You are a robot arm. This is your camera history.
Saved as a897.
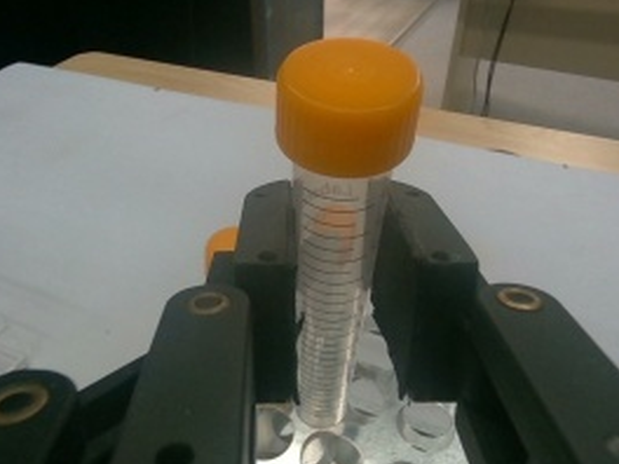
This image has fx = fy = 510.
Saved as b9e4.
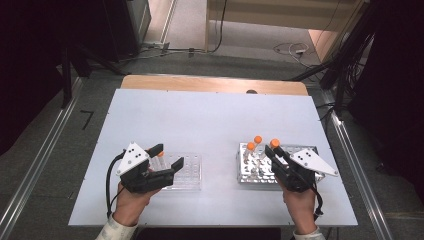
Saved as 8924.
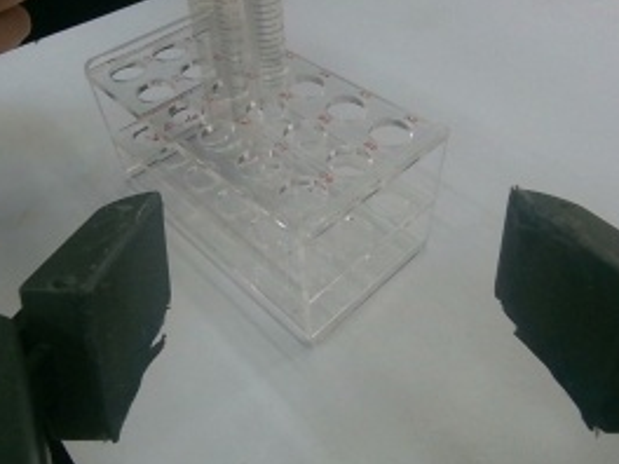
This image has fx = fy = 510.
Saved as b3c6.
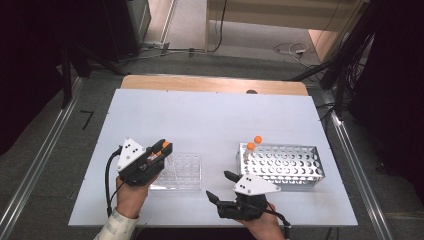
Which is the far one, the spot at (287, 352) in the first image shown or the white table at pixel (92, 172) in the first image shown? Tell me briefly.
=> I'd go with the white table at pixel (92, 172) in the first image shown.
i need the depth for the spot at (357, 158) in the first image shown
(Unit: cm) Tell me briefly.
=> Maybe 6.6 centimeters.
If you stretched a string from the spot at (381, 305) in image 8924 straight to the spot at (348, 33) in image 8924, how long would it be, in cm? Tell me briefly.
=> My estimate is 24.2 centimeters.
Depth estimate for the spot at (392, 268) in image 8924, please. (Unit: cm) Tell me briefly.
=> 24.0 centimeters.
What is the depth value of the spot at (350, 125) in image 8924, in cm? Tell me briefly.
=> The spot at (350, 125) in image 8924 sits about 20.4 centimeters away.
